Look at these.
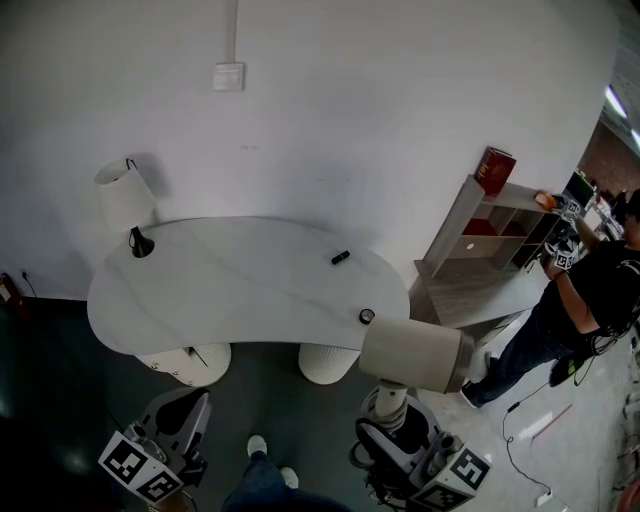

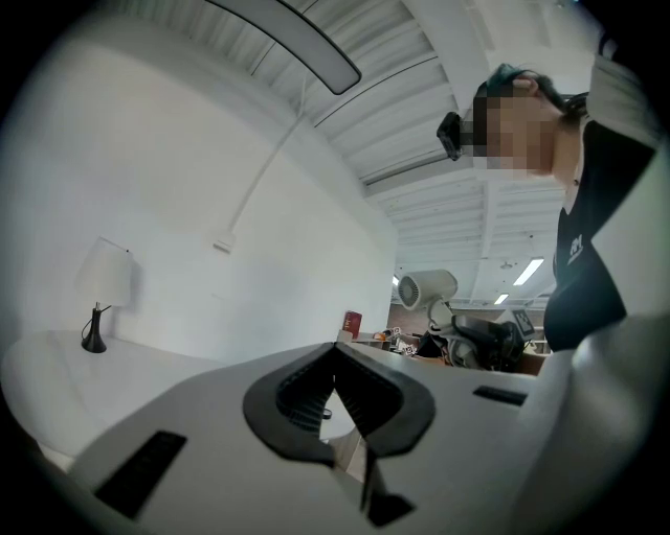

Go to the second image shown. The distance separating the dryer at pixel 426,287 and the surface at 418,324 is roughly 20 ft.
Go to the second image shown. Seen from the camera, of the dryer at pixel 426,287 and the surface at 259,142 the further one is the surface at 259,142.
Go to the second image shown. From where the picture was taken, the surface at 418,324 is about 17 ft away.
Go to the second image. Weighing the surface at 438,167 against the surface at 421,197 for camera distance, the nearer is the surface at 438,167.
